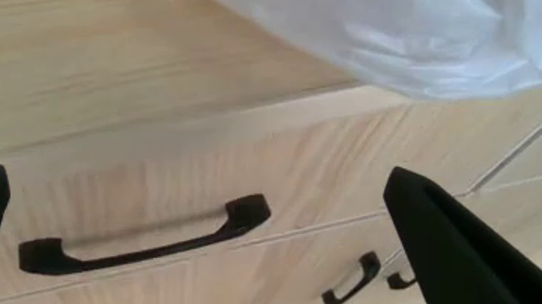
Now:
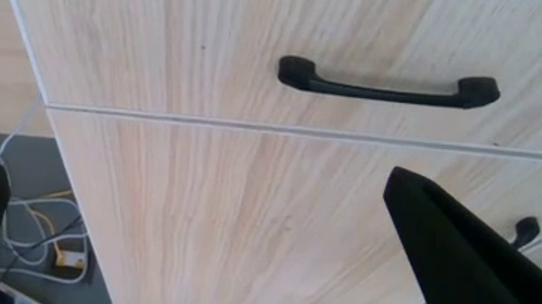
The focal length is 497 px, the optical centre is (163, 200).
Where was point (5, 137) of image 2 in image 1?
out of view
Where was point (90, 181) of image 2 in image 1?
out of view
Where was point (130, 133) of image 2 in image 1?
out of view
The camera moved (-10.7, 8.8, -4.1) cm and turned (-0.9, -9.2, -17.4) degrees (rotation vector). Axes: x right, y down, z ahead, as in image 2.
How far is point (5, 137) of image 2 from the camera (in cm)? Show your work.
Match in image 1: out of view, so can't triangulate
Estimated depth ≈ 135.7 cm
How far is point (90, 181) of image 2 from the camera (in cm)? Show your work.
Match in image 1: out of view, so can't triangulate
Estimated depth ≈ 47.7 cm
